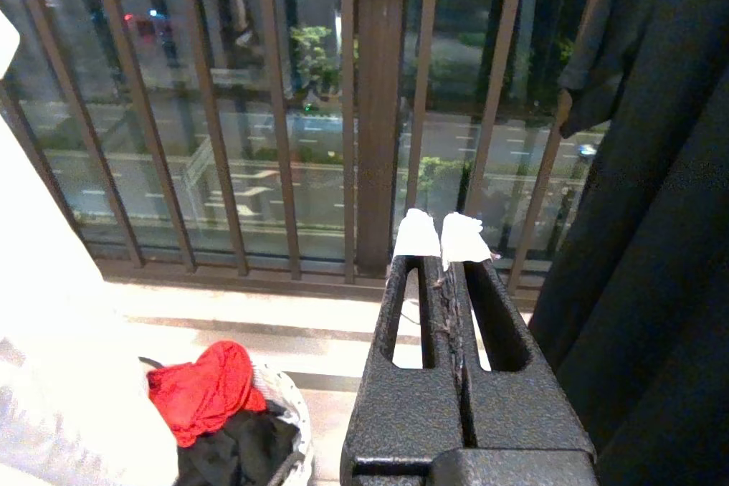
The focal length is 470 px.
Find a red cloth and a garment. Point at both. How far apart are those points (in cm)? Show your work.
Red cloth: at (203, 391), depth ≈ 83.8 cm
Garment: at (235, 456), depth ≈ 79.1 cm
Difference across the image ≈ 12.2 cm
Depth difference = 83.8 - 79.1 = 4.7 cm
Total distance = sqrt(difference across the image^2 + depth difference^2) = sqrt(12.2^2 + 4.7^2) = 13.1 cm
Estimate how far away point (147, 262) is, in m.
1.163
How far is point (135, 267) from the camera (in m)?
1.160
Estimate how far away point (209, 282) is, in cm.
115.0
